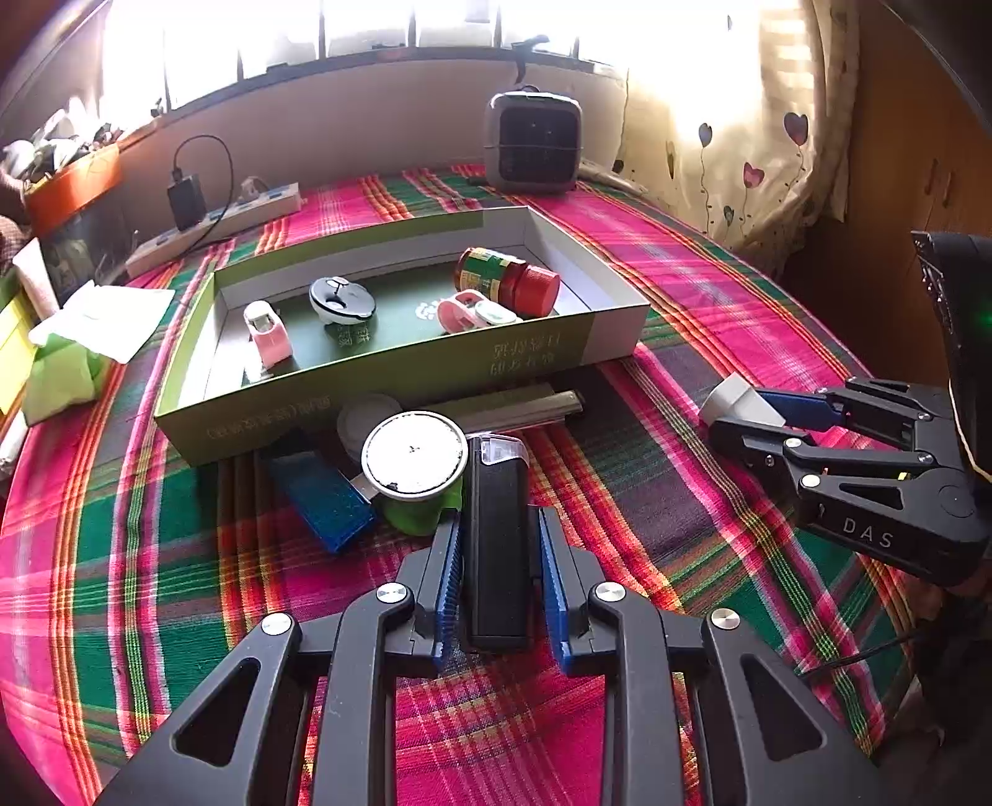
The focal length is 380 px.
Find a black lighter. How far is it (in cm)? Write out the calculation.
Position in the image: (494, 527)
Edge pixels: (461, 544), (529, 542)
Size in pixels = √((529 - 461)² + (544 - 542)²) = 68 px
Physical size ≈ 1.9 cm
Distance from the camera = focal length · physical size / size in pixels = 380 · 1.9 / 68 = 10.6 cm
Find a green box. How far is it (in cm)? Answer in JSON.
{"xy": [208, 412], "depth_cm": 12.3}
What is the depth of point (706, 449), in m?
0.164
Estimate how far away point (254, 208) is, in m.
0.340
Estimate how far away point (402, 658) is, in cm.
6.4
